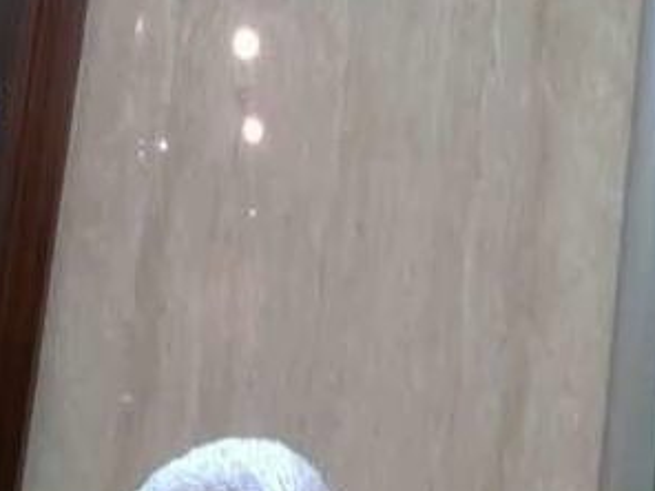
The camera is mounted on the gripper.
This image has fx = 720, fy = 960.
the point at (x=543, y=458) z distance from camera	695 mm.
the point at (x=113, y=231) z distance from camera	661 mm.
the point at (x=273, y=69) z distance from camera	700 mm.
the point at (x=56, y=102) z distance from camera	647 mm.
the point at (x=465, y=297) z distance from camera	702 mm.
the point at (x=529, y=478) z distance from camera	691 mm.
